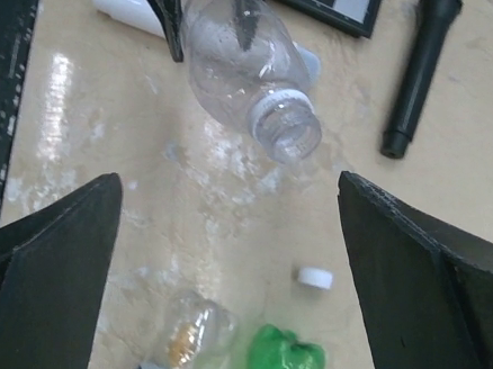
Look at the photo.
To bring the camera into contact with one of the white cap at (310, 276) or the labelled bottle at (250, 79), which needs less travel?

the labelled bottle

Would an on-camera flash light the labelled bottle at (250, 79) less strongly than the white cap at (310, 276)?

no

